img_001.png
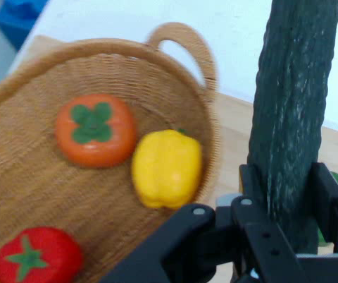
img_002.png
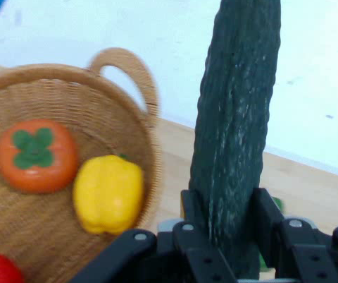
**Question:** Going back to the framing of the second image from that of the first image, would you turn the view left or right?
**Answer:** right

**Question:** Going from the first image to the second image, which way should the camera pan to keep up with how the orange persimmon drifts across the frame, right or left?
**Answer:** left

